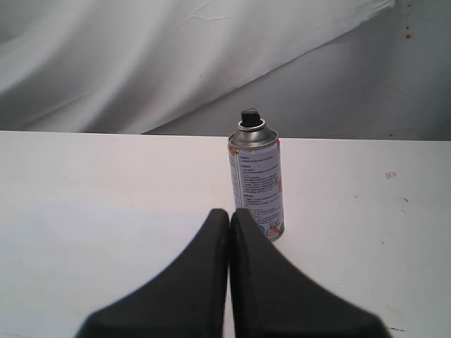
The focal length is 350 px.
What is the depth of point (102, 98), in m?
1.116
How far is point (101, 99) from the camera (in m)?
1.121
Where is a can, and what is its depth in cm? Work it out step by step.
Location: (254, 144)
Opposite edges: (232, 176), (280, 173)
Size in pixels = √((280 - 232)² + (176 - 173)²) = 48 px
Real size ≈ 5.7 cm
Depth = focal length × real size / size in pixels = 350 × 5.7 / 48 = 41.6 cm
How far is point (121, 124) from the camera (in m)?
1.148
